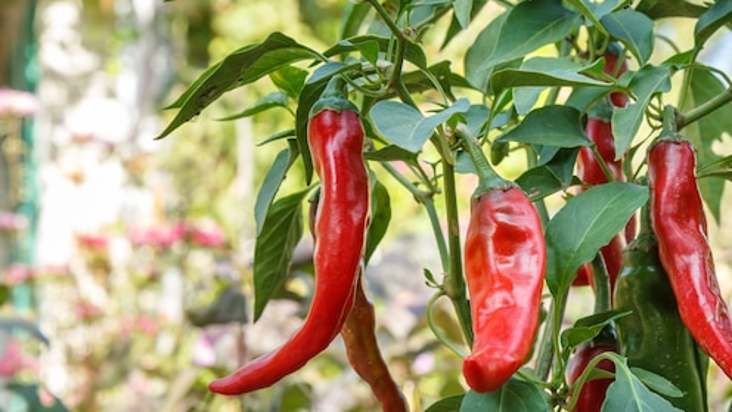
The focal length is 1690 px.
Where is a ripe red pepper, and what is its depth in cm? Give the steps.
Pixel: (329, 244)
Edge pixels: (273, 383), (353, 105)
Apparent size = sqrt((353 - 273)^2 + (383 - 105)^2) = 289 px
True size: about 11.4 cm
Depth = focal length * true size / apparent size = 1690 * 11.4 / 289 = 66.7 cm
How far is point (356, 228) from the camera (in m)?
0.672
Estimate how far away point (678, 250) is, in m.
0.689
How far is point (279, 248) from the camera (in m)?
0.775
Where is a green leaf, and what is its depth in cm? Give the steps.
Pixel: (236, 74)
Edge pixels: (158, 136), (297, 42)
Apparent size = sqrt((297 - 158)^2 + (136 - 42)^2) = 168 px
True size: about 6.5 cm
Depth = focal length * true size / apparent size = 1690 * 6.5 / 168 = 65.4 cm
